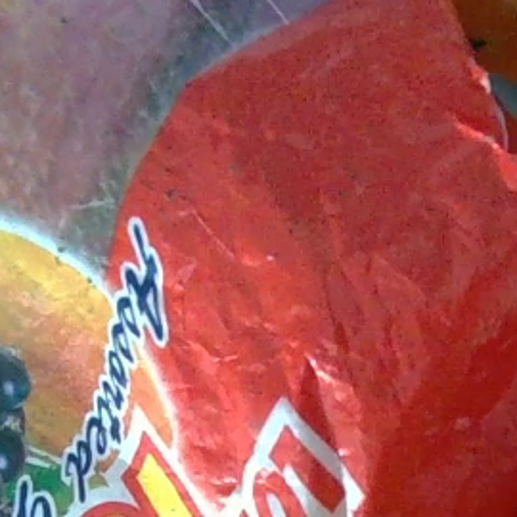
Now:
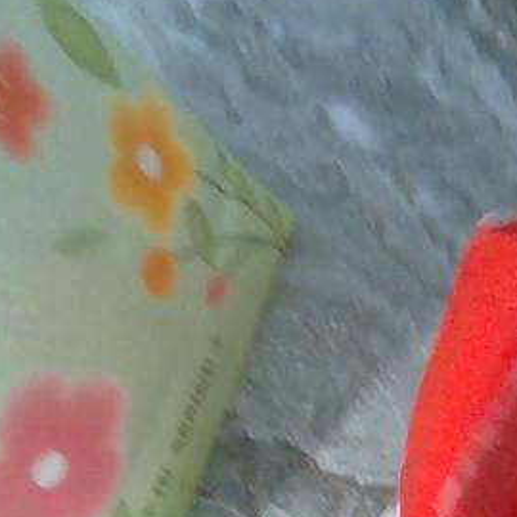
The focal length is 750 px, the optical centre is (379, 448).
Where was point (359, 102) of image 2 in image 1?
out of view
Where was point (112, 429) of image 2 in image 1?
out of view
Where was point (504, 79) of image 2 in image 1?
out of view
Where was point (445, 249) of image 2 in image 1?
out of view
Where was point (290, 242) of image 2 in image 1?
out of view
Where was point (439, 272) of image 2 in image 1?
out of view
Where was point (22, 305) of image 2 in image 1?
out of view
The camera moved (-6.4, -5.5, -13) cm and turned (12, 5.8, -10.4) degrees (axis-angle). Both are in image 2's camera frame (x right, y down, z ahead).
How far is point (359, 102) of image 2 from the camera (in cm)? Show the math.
Same point in image 1: out of view, so can't triangulate
Depth ~ 33.0 cm
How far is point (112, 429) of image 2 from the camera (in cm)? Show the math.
Same point in image 1: out of view, so can't triangulate
Depth ~ 25.5 cm
